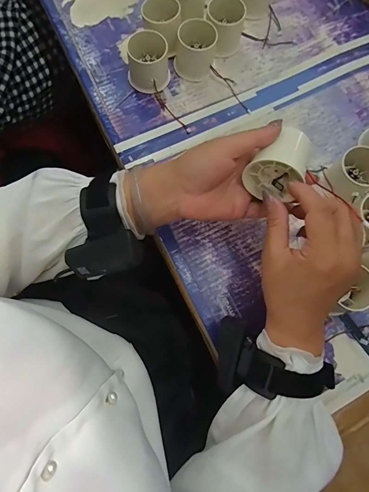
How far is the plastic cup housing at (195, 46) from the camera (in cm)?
42.1
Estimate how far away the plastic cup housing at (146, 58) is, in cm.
41.3
